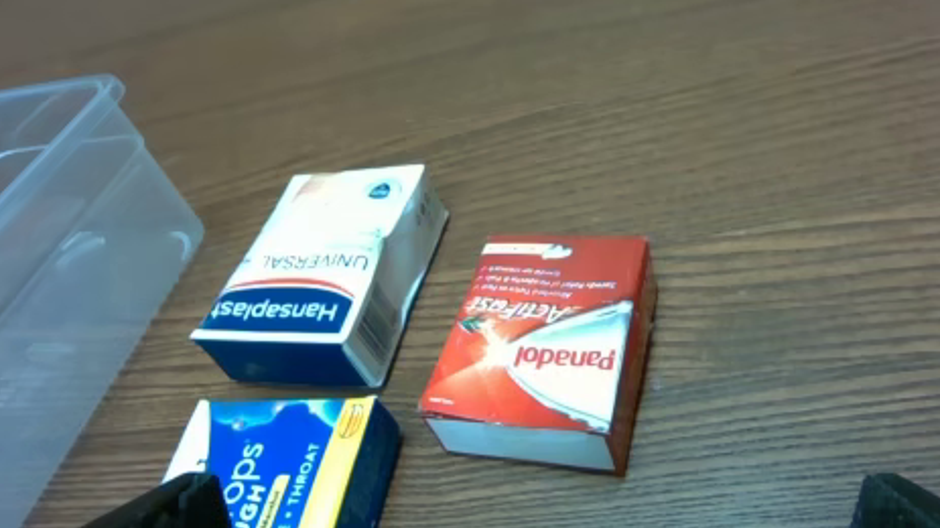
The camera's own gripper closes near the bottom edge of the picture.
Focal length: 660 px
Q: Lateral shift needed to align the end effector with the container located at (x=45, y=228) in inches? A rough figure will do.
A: My estimate is 9in left.
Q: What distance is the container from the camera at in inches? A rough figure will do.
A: 11in.
